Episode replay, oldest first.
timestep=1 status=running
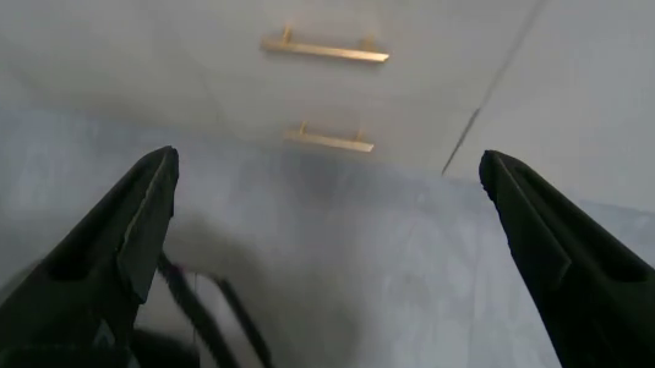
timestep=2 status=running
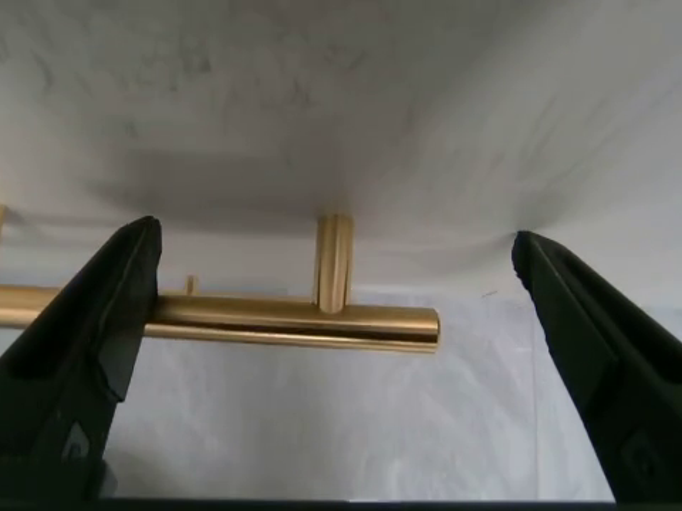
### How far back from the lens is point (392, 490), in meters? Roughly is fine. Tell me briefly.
Approximately 0.47 metres.

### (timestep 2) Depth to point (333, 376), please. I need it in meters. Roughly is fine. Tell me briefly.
The depth is 0.48 metres.

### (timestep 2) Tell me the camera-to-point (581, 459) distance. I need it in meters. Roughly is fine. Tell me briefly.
Close to 0.48 metres.

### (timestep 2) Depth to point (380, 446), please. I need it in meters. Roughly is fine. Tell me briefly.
It's 0.47 metres away.

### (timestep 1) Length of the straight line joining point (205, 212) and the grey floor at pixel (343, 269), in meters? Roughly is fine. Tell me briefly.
0.29 metres

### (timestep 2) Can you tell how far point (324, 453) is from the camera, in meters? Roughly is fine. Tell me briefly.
It's roughly 0.47 metres from the lens.

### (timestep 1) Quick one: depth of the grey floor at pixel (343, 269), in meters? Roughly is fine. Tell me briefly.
Depth: 0.72 metres.

